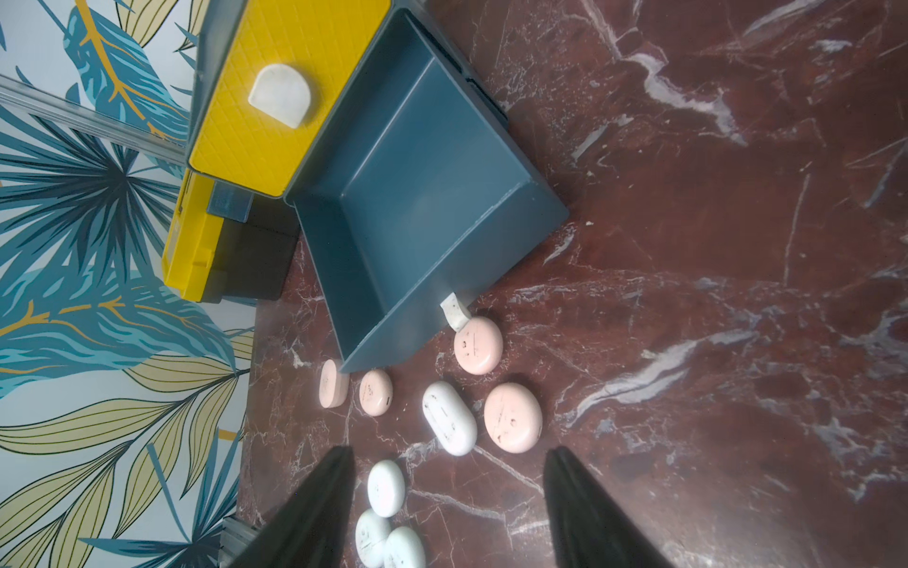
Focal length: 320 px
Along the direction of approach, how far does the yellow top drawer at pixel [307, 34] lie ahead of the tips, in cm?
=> 19.5
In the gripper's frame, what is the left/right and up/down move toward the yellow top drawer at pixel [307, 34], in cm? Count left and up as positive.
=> [+9.5, +12.9]
